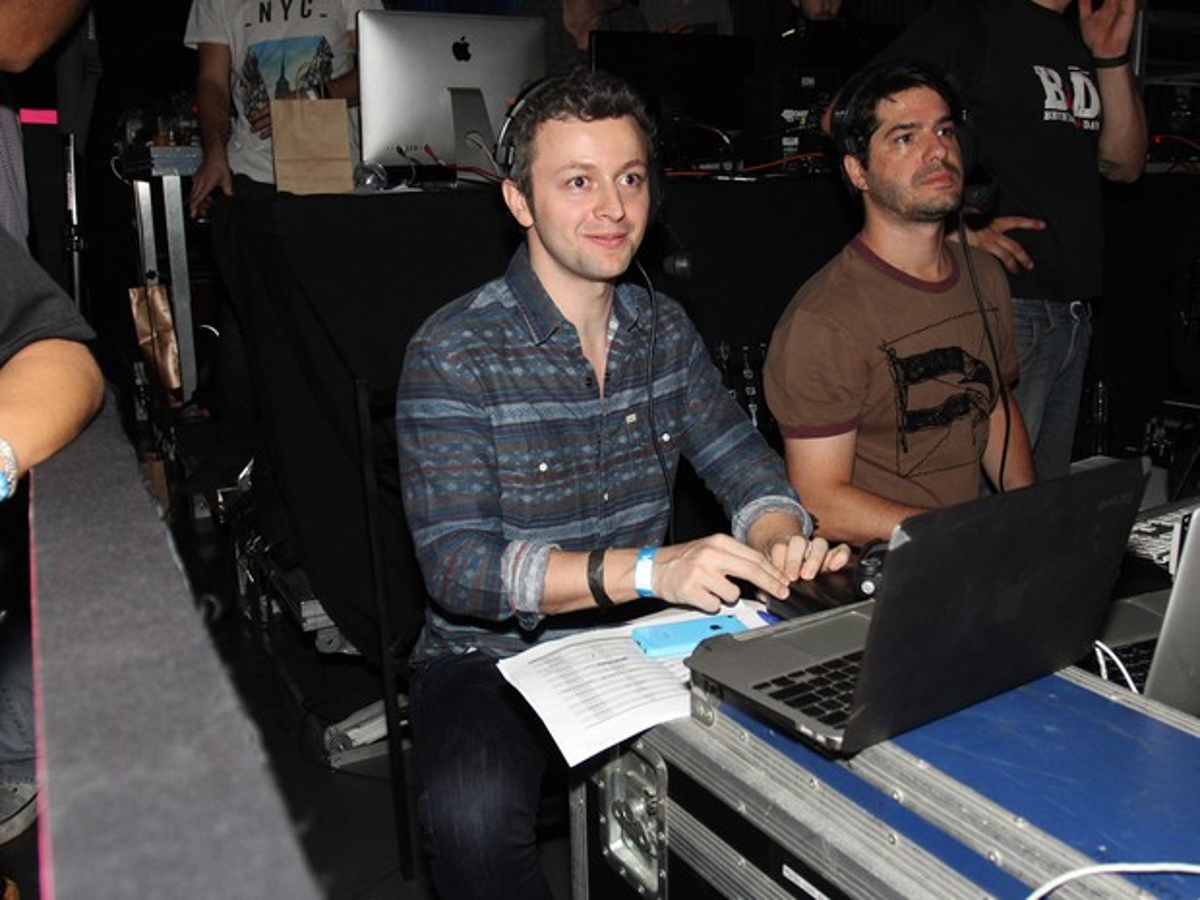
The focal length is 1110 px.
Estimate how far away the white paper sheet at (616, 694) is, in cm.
104.2
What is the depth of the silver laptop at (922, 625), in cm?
87.4
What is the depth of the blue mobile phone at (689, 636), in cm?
117.3
